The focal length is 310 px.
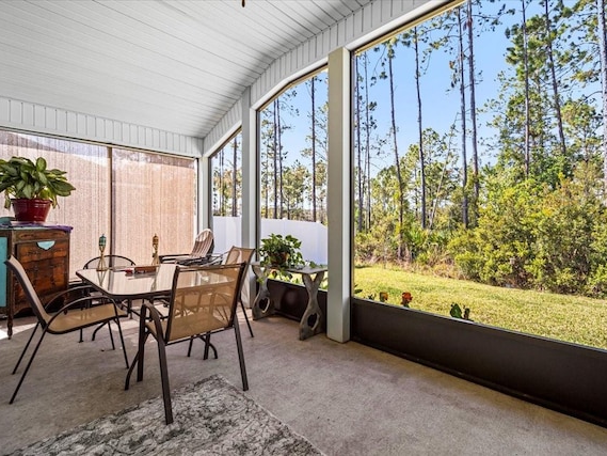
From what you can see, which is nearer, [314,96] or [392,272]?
[392,272]

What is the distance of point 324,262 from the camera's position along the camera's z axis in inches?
136

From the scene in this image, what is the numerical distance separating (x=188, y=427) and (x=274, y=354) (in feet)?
3.58

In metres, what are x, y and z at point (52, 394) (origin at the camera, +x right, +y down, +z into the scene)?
(-1.67, 1.11, 2.15)

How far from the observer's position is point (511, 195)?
2.21m

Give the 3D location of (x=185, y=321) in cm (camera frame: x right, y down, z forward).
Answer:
(-72, 58, 195)

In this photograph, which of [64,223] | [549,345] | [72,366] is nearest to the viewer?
[549,345]

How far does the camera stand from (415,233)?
9.09 ft

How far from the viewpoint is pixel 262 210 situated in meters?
4.27

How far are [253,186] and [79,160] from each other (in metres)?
2.50

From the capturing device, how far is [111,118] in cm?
458

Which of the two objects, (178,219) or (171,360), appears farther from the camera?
(178,219)

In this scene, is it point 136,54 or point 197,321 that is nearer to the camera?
point 197,321

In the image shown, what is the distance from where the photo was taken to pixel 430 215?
2.67 metres

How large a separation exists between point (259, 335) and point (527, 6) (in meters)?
3.47

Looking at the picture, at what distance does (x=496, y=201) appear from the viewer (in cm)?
228

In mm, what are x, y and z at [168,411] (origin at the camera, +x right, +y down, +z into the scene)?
(-768, 1044, 1815)

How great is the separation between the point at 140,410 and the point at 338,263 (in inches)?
75.6

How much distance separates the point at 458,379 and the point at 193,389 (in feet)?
6.25

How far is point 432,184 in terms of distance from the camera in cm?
267

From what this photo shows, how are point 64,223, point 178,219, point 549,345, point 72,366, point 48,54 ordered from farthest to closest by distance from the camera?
point 178,219 → point 64,223 → point 48,54 → point 72,366 → point 549,345

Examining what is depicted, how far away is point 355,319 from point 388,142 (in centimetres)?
174

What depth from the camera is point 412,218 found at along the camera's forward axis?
2794 millimetres
